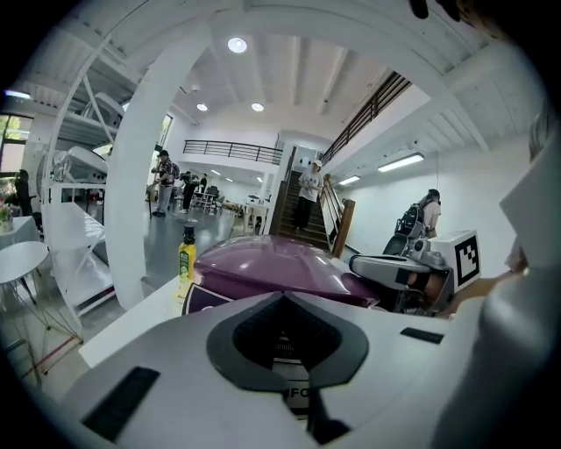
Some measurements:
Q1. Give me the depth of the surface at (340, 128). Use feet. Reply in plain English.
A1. The camera sees the surface at (340, 128) at a depth of 17.9ft.

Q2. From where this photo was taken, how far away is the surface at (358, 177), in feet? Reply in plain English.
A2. The distance from the camera to the surface at (358, 177) is 11.5ft.

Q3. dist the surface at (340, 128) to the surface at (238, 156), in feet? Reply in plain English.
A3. The segment joining the surface at (340, 128) and the surface at (238, 156) has a length of 17.5ft.

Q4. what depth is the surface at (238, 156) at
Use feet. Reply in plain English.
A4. The camera's distance to the surface at (238, 156) comes out to 19.7ft.

